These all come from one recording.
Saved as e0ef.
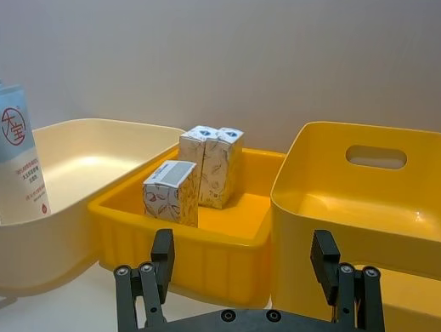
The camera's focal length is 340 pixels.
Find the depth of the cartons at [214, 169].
Roughly 44.2 cm
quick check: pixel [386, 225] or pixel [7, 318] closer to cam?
Pixel [7, 318]
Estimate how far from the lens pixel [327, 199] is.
Roughly 49.4 cm
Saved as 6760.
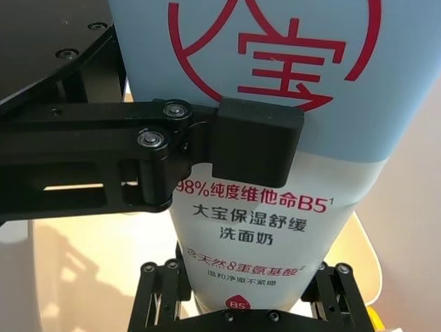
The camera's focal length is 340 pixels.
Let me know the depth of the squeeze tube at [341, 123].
Roughly 7.1 cm
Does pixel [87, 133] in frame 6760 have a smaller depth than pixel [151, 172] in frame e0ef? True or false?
True
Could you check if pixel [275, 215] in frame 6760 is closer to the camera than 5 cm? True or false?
False
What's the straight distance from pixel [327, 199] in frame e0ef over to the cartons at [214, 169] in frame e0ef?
Roughly 18.1 cm
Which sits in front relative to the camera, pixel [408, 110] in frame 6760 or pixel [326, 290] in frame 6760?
Pixel [408, 110] in frame 6760
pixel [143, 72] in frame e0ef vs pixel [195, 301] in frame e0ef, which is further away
Pixel [143, 72] in frame e0ef
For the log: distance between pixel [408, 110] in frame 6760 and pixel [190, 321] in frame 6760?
Roughly 9.6 cm
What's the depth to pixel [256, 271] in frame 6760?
Roughly 10.7 cm
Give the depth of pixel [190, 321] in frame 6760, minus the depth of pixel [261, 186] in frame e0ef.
-38.3 cm
